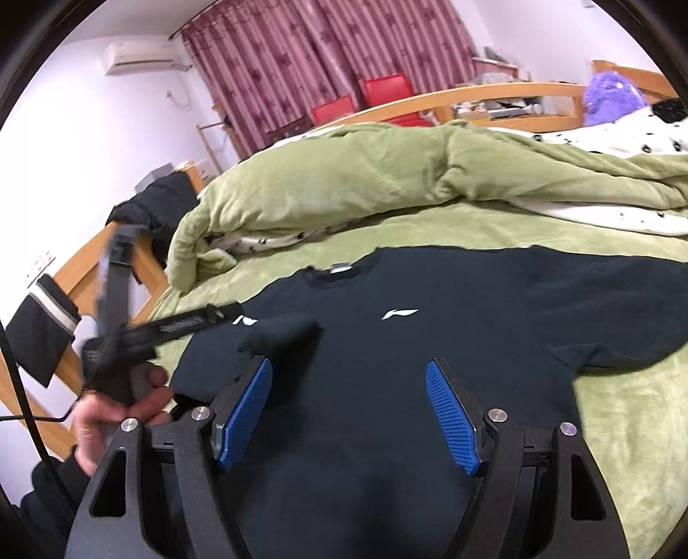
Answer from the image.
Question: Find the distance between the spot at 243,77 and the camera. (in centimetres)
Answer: It's roughly 164.1 centimetres from the lens.

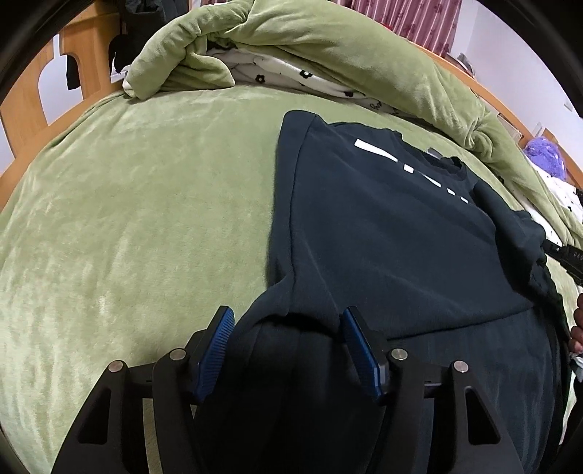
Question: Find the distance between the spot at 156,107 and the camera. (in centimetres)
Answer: It's roughly 31.4 centimetres from the lens.

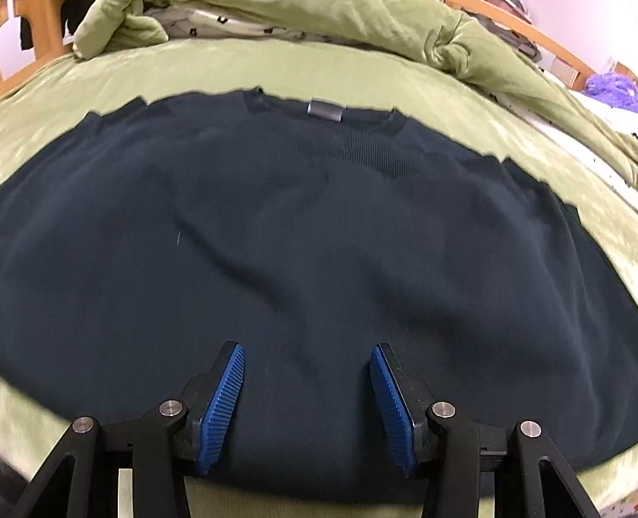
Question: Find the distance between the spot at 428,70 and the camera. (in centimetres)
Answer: It's roughly 52.4 centimetres from the lens.

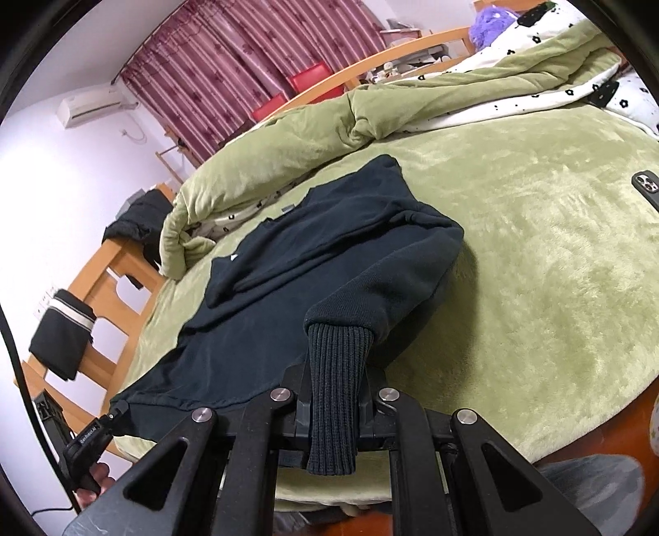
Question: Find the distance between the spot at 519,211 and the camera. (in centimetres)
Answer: It's roughly 23.3 centimetres from the lens.

